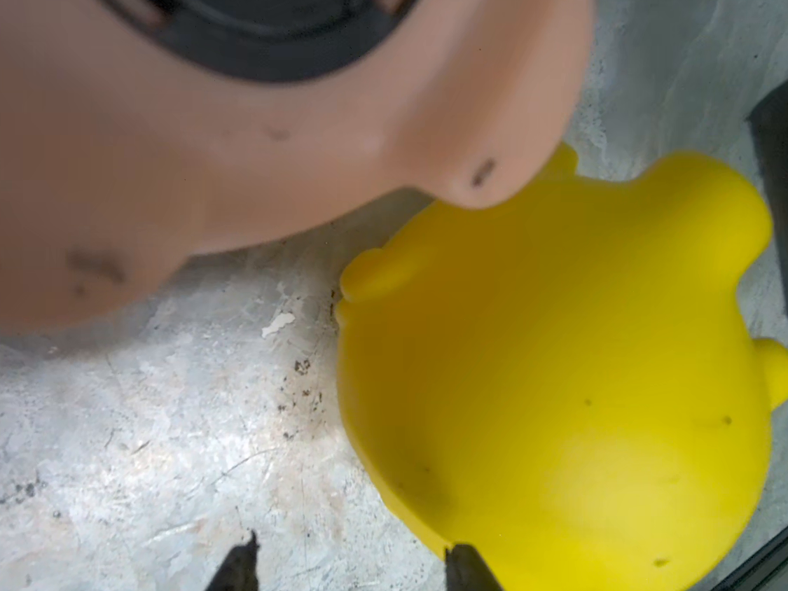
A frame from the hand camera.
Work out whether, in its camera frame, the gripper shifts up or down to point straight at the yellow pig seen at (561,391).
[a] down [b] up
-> b
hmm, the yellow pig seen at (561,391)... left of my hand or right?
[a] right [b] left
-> a
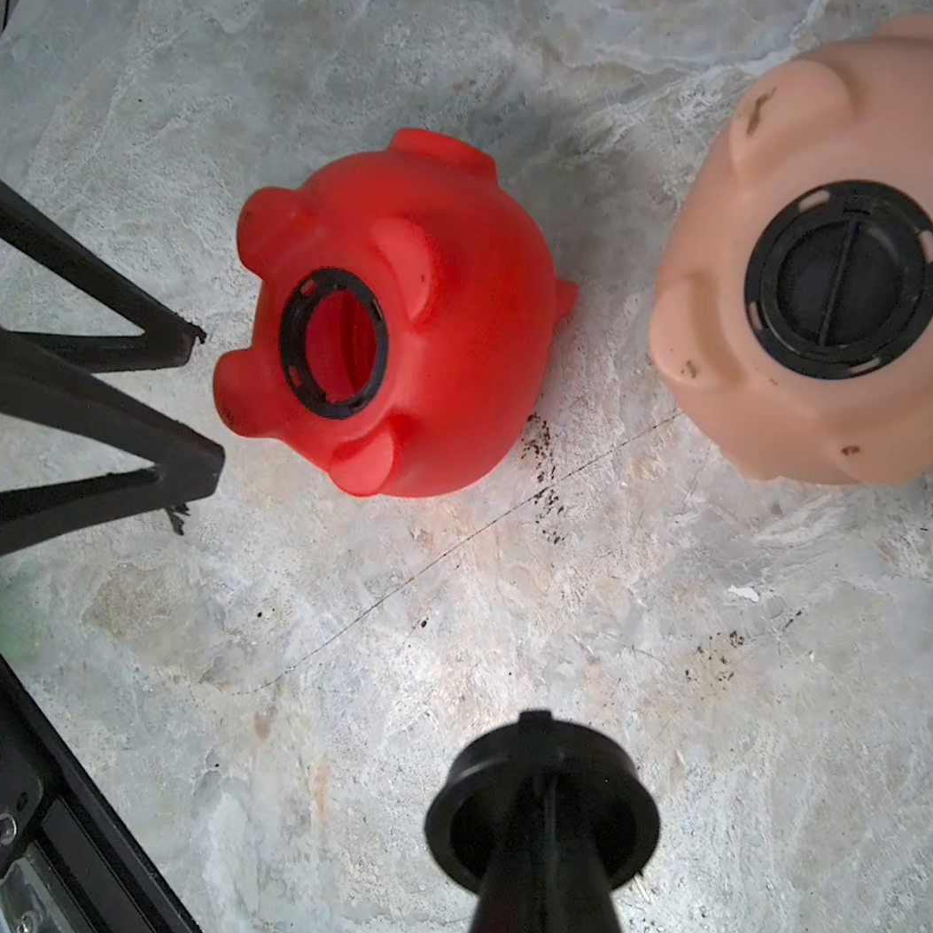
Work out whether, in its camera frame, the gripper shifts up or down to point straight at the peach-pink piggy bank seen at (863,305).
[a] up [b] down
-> a
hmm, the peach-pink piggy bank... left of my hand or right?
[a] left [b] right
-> b
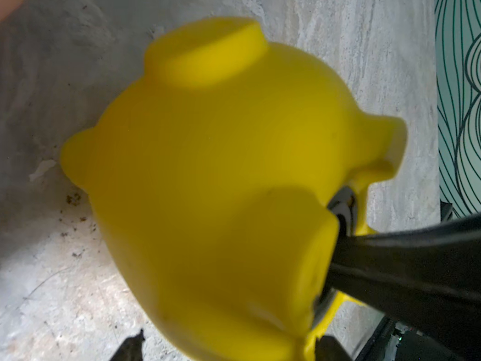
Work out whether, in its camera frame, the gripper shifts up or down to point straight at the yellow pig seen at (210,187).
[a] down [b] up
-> b
